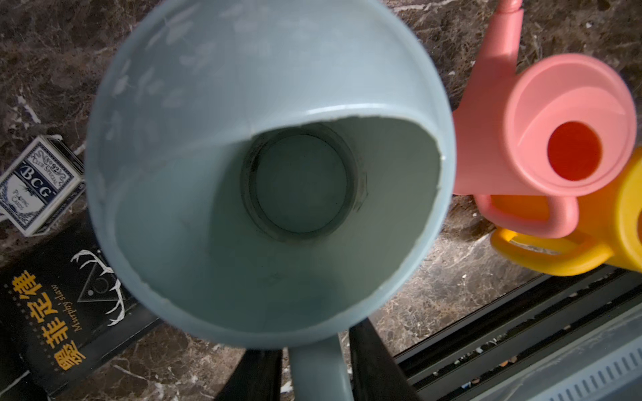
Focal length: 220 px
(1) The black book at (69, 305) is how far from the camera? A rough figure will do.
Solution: 26 cm
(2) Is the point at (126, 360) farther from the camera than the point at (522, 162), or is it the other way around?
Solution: the point at (126, 360)
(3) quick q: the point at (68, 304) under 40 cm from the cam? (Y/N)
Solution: Y
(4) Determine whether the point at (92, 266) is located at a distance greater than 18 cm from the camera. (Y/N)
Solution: Y
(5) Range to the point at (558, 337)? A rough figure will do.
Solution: 28 cm
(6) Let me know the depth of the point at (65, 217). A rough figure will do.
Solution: 27 cm
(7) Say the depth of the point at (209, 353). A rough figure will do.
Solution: 27 cm
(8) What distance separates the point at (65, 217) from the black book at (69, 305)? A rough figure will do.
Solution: 10 cm
